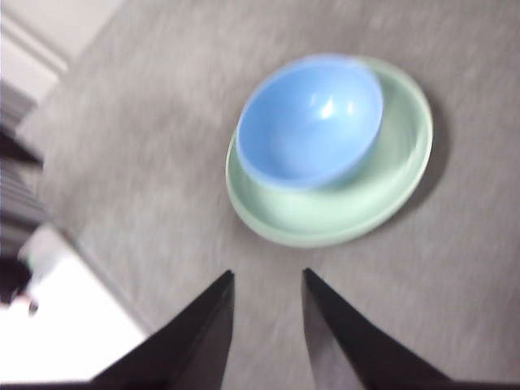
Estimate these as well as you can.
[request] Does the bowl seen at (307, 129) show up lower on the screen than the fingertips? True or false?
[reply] False
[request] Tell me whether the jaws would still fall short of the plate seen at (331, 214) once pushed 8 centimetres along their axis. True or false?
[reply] True
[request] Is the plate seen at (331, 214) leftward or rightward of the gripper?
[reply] right
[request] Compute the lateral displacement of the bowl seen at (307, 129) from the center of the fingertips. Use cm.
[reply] right by 4.2
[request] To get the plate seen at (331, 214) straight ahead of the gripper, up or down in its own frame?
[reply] down
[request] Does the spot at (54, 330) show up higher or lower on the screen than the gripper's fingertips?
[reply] Lower
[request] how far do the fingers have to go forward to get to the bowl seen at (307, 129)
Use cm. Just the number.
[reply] 27.0
